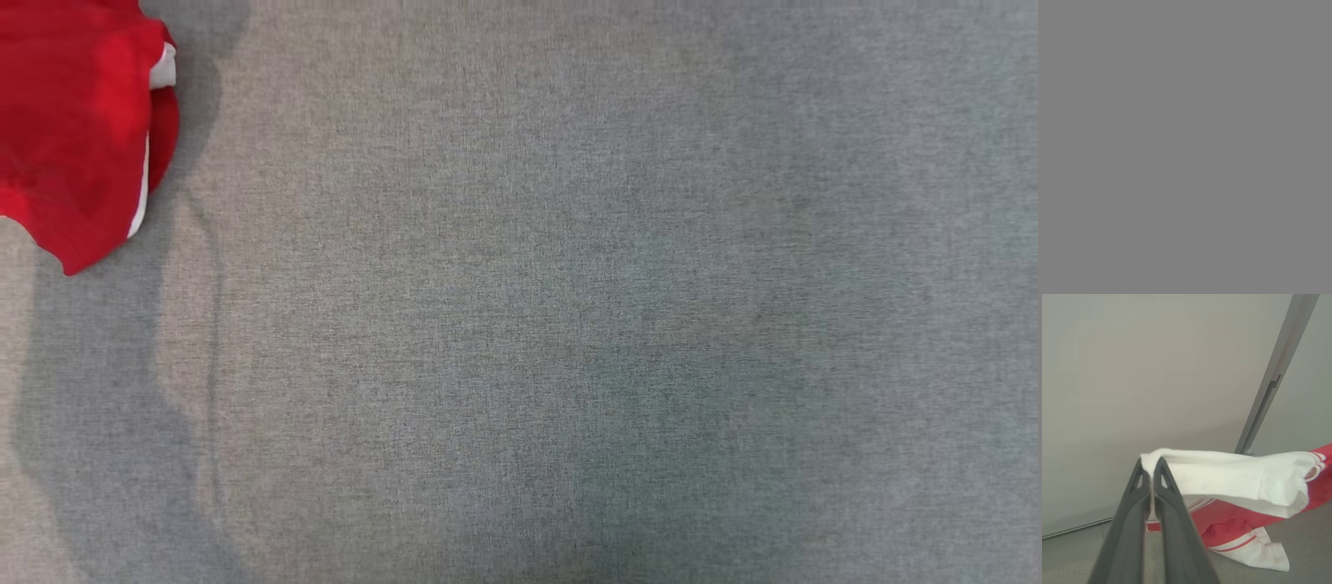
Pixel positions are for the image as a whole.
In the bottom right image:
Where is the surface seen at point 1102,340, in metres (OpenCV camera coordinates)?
(-0.102, -0.121, 0.232)

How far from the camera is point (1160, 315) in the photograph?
0.24 m

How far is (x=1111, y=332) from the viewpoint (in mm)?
232

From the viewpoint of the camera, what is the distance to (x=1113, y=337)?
9.26 inches

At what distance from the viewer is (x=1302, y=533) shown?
0.38m

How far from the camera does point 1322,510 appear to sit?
43.1 centimetres

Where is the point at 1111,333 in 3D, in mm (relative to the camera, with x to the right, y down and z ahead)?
(-91, -129, 232)

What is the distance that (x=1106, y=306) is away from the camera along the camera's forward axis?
21.4 cm

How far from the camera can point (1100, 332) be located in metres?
0.23

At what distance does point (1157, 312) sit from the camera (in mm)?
243

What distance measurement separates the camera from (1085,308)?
207 mm

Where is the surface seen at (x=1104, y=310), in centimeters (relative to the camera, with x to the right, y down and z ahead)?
(-9.3, -14.7, 21.5)
